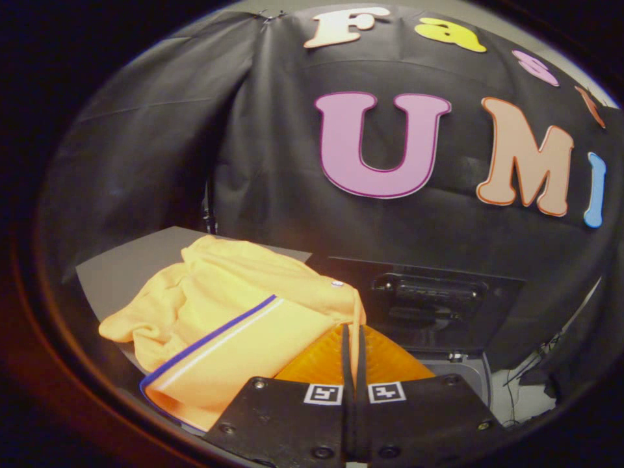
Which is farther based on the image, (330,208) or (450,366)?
(330,208)

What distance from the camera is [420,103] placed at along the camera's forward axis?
0.363 m

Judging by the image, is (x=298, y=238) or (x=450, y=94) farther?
(x=298, y=238)

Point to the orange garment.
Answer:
(221, 331)

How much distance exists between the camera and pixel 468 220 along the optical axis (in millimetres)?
402

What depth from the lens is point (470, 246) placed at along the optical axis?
0.417 metres

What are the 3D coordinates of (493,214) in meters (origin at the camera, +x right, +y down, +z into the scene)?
(0.421, -0.060, 0.367)

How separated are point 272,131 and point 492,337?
839 mm

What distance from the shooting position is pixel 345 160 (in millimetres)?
490

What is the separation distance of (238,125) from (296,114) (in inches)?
6.72

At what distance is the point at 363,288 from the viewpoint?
35.6 cm

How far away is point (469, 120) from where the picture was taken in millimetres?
324

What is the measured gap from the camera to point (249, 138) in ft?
1.782

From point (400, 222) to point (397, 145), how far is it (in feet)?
0.707

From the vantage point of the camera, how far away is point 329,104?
45.7 centimetres

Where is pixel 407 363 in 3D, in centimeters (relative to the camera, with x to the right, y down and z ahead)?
(4.2, 7.2, 7.7)

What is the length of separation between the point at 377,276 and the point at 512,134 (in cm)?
49.4

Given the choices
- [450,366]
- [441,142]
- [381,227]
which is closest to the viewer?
[450,366]
